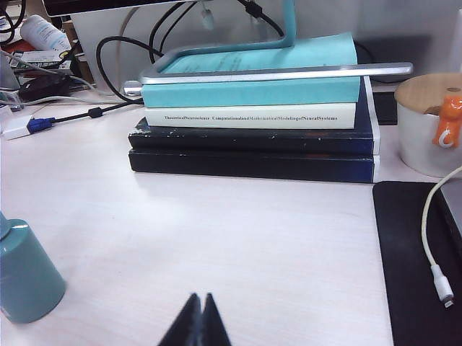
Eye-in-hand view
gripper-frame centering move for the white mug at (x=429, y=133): 0.191 m to the right, then 0.052 m down.
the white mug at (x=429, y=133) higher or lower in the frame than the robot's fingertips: Higher.
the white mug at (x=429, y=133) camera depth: 0.316 m.
